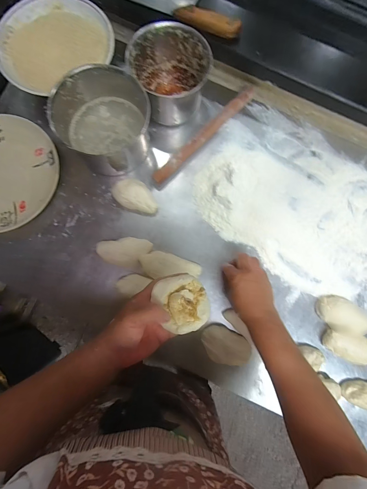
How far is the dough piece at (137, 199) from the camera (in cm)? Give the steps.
Edge pixels: (112, 186), (158, 209)
Actual size ≈ 10.4 cm
Size in the image = √((158 - 112)² + (209 - 186)²) = 51 px
Focal length ≈ 250 px
Distance = focal length · actual size / size in the image = 250 · 10.4 / 51 = 51.0 cm
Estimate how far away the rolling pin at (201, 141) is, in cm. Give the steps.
Edge pixels: (153, 184), (254, 88)
Actual size ≈ 29.6 cm
Size in the image = √((254 - 153)² + (184 - 88)²) = 139 px
Distance = focal length · actual size / size in the image = 250 · 29.6 / 139 = 53.2 cm
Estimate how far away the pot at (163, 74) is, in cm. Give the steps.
Edge pixels: (168, 21), (168, 127)
Actual size ≈ 21.6 cm
Size in the image = 127 - 21 = 106 px
Distance = focal length · actual size / size in the image = 250 · 21.6 / 106 = 50.9 cm
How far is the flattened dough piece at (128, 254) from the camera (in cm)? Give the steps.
Edge pixels: (96, 248), (152, 248)
Actual size ≈ 11.4 cm
Size in the image = 152 - 96 = 56 px
Distance = focal length · actual size / size in the image = 250 · 11.4 / 56 = 50.9 cm
